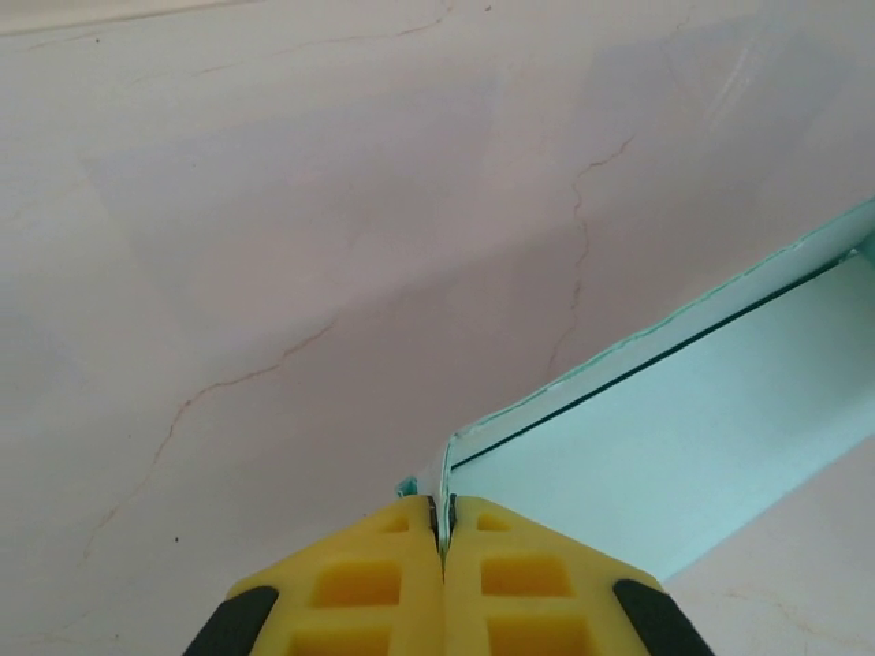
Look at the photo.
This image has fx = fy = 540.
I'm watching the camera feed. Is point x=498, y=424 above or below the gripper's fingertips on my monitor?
Above.
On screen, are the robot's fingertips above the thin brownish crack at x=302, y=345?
No.
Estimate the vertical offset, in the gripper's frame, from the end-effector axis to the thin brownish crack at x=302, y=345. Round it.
Down 4cm.
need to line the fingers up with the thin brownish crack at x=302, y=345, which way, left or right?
Left.
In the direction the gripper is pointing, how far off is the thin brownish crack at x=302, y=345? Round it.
14cm.
